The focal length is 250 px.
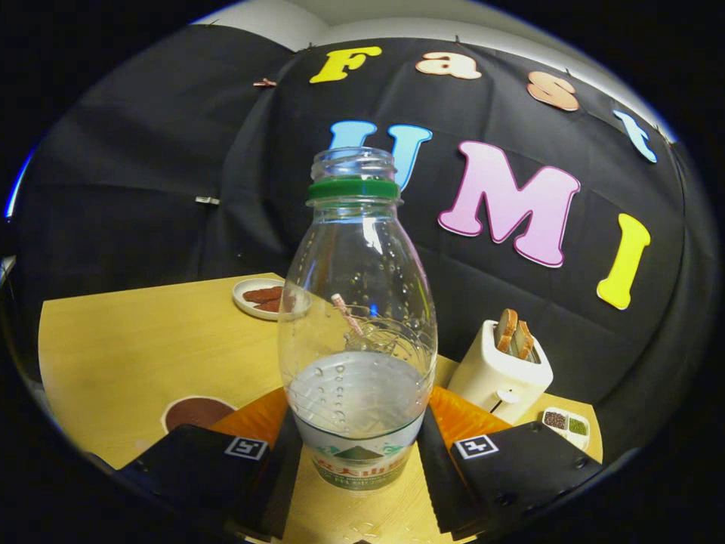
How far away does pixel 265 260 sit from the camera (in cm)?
90.4

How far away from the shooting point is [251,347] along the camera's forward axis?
1.325ft

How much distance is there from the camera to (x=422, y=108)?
575 mm

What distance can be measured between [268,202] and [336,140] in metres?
0.377

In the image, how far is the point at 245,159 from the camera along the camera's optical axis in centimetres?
88.5

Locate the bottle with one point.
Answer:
[357, 332]

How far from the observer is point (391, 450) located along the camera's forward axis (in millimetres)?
80

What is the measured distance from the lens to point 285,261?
2.829 feet

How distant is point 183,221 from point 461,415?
1.146 meters

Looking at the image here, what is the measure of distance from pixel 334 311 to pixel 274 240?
88.9cm

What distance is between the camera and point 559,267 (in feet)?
1.517

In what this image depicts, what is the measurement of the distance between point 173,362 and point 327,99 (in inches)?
40.67

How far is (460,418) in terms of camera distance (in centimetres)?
8.8

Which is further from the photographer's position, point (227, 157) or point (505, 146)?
point (227, 157)

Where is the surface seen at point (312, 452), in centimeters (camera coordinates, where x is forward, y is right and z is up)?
(8.7, -2.5, -10.1)

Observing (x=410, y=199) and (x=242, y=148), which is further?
(x=242, y=148)

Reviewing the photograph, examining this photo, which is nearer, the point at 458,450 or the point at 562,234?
the point at 458,450

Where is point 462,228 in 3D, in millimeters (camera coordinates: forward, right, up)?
(571, 247, 125)
